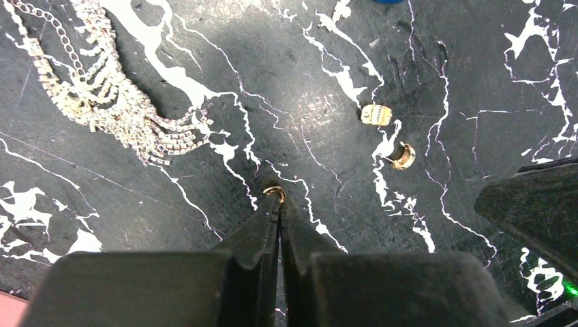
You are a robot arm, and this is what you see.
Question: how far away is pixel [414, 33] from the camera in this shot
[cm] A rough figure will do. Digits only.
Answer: 13

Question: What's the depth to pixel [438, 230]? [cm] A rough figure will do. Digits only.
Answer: 18

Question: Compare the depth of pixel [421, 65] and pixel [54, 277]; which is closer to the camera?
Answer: pixel [54, 277]

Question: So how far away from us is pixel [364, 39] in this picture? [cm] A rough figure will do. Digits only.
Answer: 13

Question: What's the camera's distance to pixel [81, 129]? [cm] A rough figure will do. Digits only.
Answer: 13

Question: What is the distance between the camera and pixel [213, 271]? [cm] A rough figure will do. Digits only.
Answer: 3

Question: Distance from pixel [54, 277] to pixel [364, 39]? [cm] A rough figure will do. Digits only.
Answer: 14

